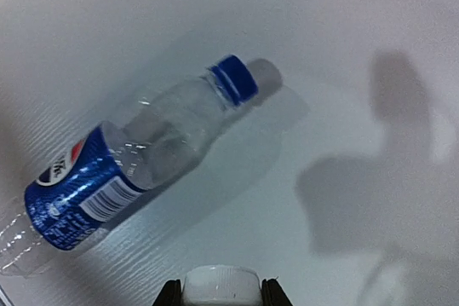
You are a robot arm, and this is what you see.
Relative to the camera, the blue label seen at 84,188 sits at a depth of 16 cm.
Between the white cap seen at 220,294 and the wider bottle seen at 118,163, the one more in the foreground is the white cap.
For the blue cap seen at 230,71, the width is 2 cm.
